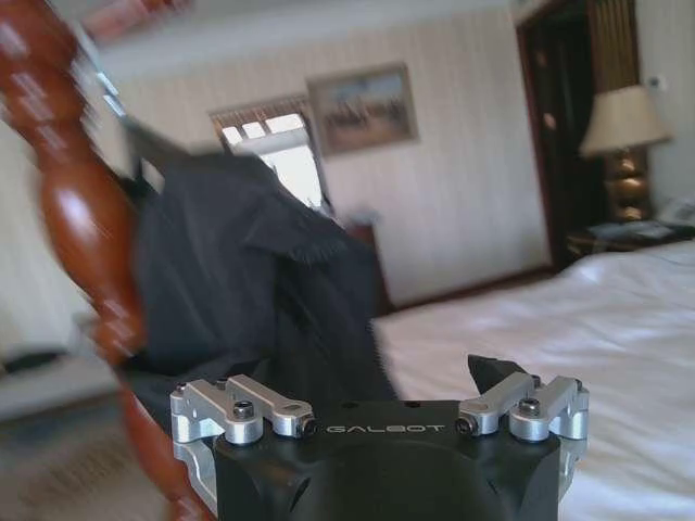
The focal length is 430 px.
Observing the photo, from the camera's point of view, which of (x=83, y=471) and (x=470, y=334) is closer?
(x=470, y=334)

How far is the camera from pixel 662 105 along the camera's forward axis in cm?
235.2

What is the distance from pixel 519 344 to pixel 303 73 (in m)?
2.84

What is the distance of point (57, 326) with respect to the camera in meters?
3.33

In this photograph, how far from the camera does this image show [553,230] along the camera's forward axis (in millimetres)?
3661

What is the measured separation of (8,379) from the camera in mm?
2952

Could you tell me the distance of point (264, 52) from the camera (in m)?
3.25

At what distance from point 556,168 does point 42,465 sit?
4179 millimetres

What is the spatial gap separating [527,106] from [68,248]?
12.656 feet

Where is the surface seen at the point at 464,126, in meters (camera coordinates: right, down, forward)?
(0.956, -1.170, 3.562)

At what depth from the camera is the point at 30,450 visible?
267.1 cm

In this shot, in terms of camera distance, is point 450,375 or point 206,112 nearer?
point 450,375

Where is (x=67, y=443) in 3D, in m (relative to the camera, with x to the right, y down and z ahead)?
(-1.771, 1.114, 2.663)

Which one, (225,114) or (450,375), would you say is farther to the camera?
(225,114)

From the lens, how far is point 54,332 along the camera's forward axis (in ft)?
10.93

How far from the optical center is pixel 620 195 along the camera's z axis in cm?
242.8

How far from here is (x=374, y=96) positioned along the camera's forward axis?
340.7cm

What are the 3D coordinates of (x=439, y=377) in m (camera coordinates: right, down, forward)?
(0.240, 0.298, 1.147)

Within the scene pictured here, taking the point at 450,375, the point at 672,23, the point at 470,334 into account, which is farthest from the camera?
the point at 672,23

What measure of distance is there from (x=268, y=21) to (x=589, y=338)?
3173 millimetres

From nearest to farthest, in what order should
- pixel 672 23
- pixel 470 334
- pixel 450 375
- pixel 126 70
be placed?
pixel 450 375 → pixel 470 334 → pixel 672 23 → pixel 126 70

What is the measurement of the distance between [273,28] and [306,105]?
2.031 ft

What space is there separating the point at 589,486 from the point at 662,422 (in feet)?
0.77
